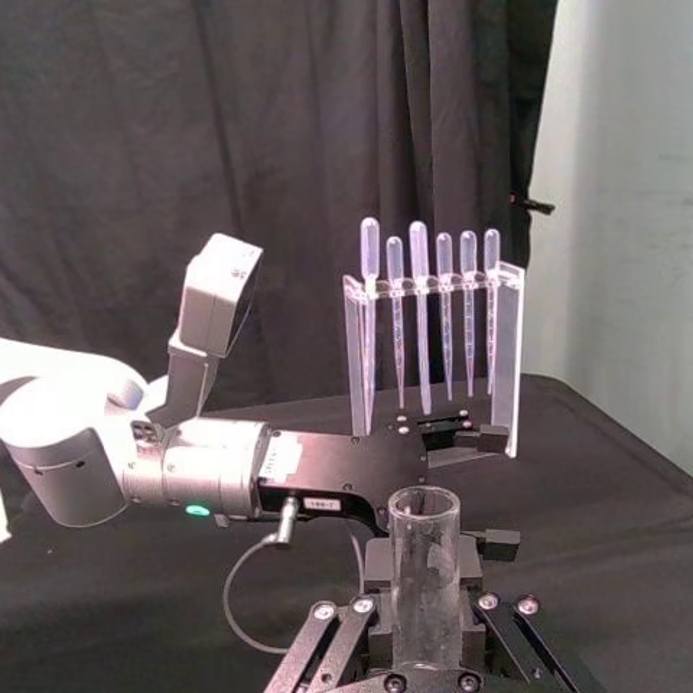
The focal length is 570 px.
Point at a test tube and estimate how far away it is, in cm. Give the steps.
Position in the image: (425, 527)
Opposite edges: (394, 577), (459, 577)
Size in pixels = 459 - 394 = 65 px
Actual size ≈ 1.6 cm
Depth = focal length × actual size / size in pixels = 570 × 1.6 / 65 = 14.0 cm
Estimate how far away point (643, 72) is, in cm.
93.3
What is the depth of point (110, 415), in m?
0.327
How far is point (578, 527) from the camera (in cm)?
46.6
